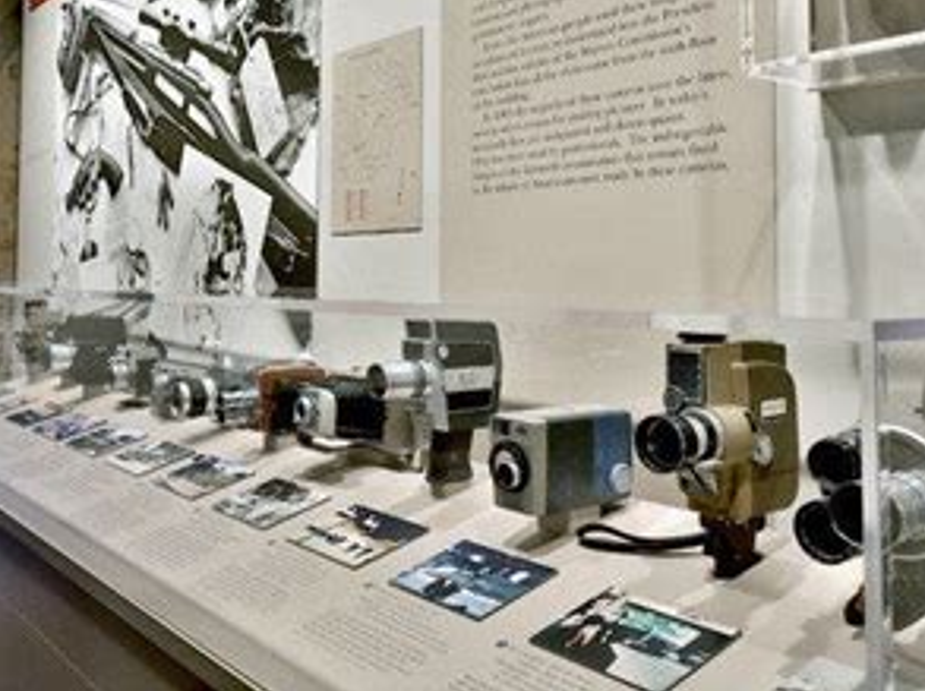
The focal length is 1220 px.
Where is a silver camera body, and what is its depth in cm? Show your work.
Pixel: (560, 462)
Endpoints: (490, 471), (632, 452)
Size in pixels = √((632 − 490)² + (471 − 452)²) = 143 px
Real size ≈ 11.9 cm
Depth = focal length × real size / size in pixels = 1220 × 11.9 / 143 = 101.5 cm
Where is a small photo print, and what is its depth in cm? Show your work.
Pixel: (636, 642)
Endpoints: (535, 635), (724, 648)
Size in pixels = √((724 − 535)² + (648 − 635)²) = 189 px
Real size ≈ 13.0 cm
Depth = focal length × real size / size in pixels = 1220 × 13.0 / 189 = 83.9 cm
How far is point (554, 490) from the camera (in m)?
0.997
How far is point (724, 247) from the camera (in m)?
1.140
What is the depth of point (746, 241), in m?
1.122
